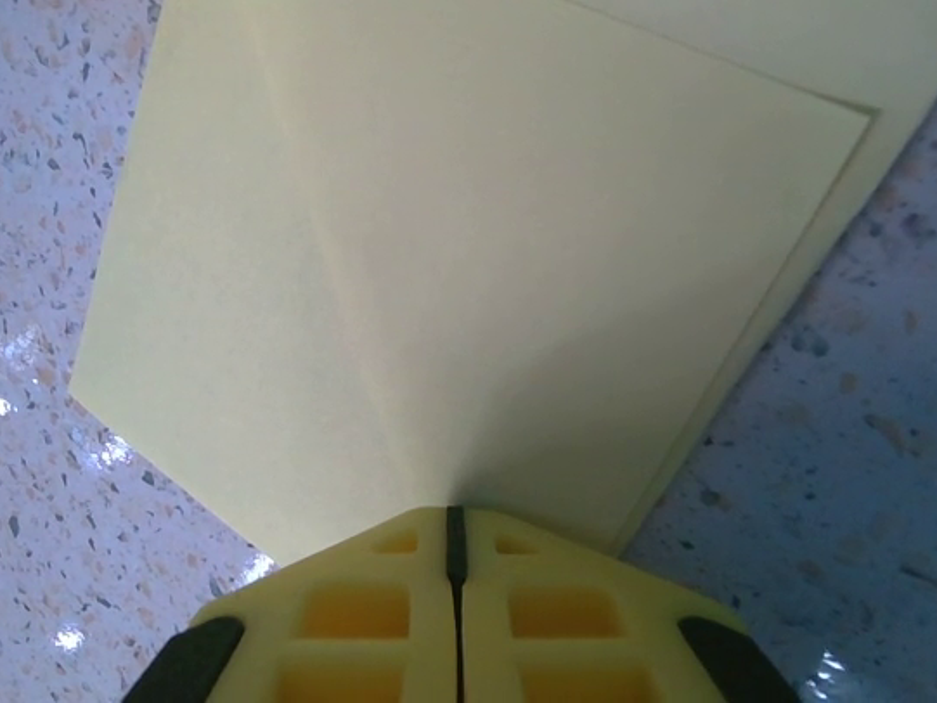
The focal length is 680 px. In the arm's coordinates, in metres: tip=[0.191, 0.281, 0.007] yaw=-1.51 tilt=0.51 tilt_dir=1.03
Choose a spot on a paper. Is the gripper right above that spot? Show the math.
Paper: pixel (452, 231)
Going straight down, the gripper lands at: (465, 539)
Error right in the picture ~ 0.000 m
Error up in the picture ~ 0.043 m
Picture right, in the arm's axes = (cos(yaw), sin(yaw)) = (cos(-1.51), sin(-1.51)) = (0.061, -0.998)
Picture up, in the arm's axes = (-sin(yaw), cos(yaw)) = (0.998, 0.061)
Move = error right * picture right + error up * picture up = 0.000 * (0.061, -0.998) + 0.043 * (0.998, 0.061) = (0.043, 0.003) m
Goal = tip + move = (0.191, 0.281) + (0.043, 0.003) = (0.234, 0.284) m
Distance to move = sqrt(0.043**2 + 0.003**2) = 0.043 m
Lined up (within 0.02 m)? 0.043 >= 0.02, so no
